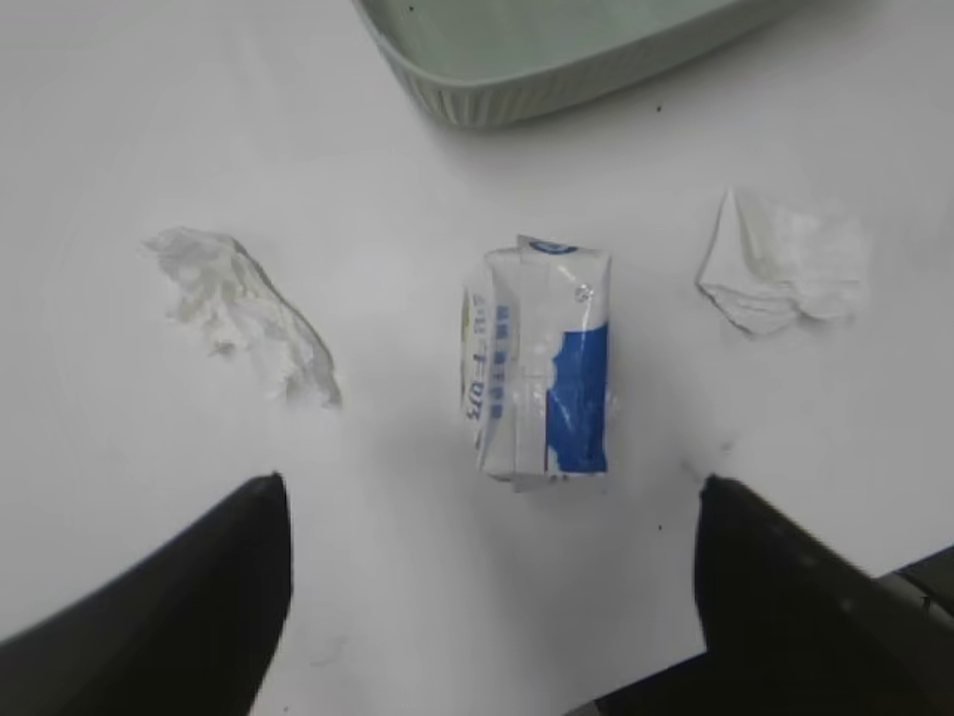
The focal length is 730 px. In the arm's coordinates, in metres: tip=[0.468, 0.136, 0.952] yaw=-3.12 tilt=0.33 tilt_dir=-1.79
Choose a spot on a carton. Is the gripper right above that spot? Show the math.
Carton: pixel (537, 360)
Going straight down, the gripper lands at: (452, 391)
Error right in the image ~ 0.020 m
Error up in the image ~ 0.022 m
Image right, in the arm's axes = (cos(yaw), sin(yaw)) = (cos(-3.12), sin(-3.12)) = (-1.000, -0.022)
Image up, in the arm's axes = (-sin(yaw), cos(yaw)) = (0.022, -1.000)
Move = error right * image right + error up * image up = 0.020 * (-1.000, -0.022) + 0.022 * (0.022, -1.000) = (-0.020, -0.022) m
Target = tip + move = (0.468, 0.136) + (-0.020, -0.022) = (0.448, 0.114) m
Distance to move = sqrt((-0.020)**2 + (-0.022)**2) = 0.030 m
Lined up (within 0.02 m)? 0.030 >= 0.02, so no
